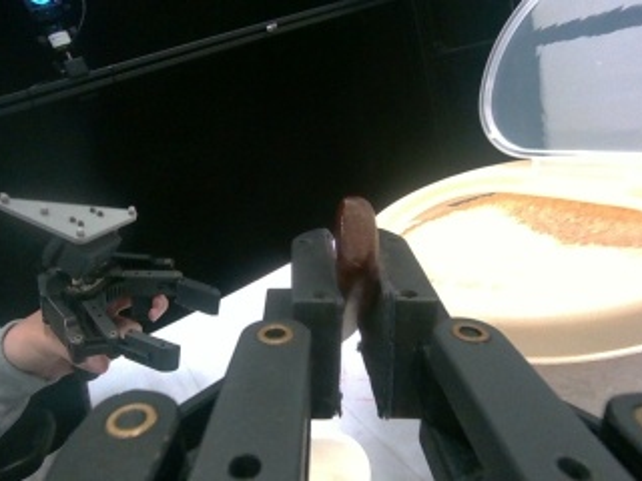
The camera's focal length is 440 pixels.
Okay, pixel (372, 25) versus pixel (618, 385): which one's closer to the camera?

Pixel (618, 385)

Could you estimate how far pixel (412, 299) is from the camera? No need to be exact. Say it as you would aloud.

Eight centimetres

From this vantage point, how far off is pixel (155, 225)? No need to be exact. Say it as you would aloud.

One hundred seventeen centimetres

depth of pixel (231, 73)
No need to be exact. Say it as you would aloud.

One hundred eighteen centimetres

How far is pixel (199, 265) from me, looking through this camera? No need to be exact. Say it as you would aloud.

One hundred twenty-five centimetres

Pixel (354, 113) closer than 340 centimetres to the lens?

Yes

